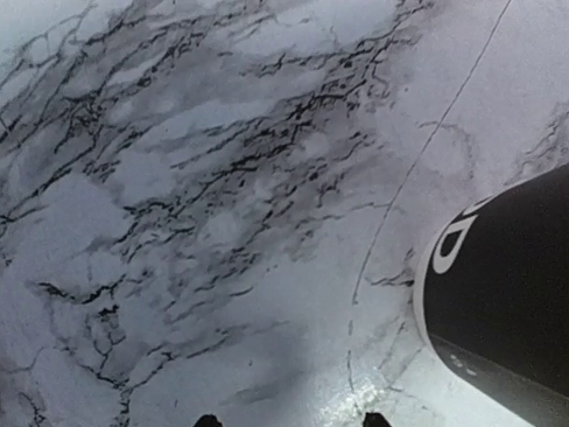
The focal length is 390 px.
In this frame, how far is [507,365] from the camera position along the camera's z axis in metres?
0.070

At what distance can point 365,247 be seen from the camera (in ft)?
0.424

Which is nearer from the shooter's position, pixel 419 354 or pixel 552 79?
pixel 419 354

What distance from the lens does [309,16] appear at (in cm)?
13.6

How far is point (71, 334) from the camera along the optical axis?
112 millimetres

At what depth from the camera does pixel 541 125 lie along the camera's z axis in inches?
5.81

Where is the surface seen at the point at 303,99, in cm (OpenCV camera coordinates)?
(0.7, -3.9, 13.2)

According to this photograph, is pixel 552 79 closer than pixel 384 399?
No

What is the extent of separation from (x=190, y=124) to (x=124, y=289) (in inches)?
2.28

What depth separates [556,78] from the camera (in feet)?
0.502

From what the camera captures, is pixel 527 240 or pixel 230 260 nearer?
pixel 527 240

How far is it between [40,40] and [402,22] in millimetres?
142

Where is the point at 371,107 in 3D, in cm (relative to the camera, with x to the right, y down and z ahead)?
(3.1, -3.8, 13.5)

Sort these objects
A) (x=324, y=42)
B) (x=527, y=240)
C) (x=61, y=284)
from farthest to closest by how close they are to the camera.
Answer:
(x=324, y=42) > (x=61, y=284) > (x=527, y=240)

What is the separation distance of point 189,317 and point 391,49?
0.121 metres

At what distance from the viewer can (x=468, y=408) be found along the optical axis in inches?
5.06

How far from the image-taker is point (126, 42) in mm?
126

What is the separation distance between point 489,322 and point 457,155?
79mm

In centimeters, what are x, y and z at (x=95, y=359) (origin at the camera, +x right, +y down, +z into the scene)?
(-6.2, 4.7, 11.3)

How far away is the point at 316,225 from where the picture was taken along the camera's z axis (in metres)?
0.128

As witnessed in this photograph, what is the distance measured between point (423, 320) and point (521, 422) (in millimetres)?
78

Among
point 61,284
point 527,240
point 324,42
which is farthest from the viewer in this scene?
point 324,42

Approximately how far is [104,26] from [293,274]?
113 millimetres
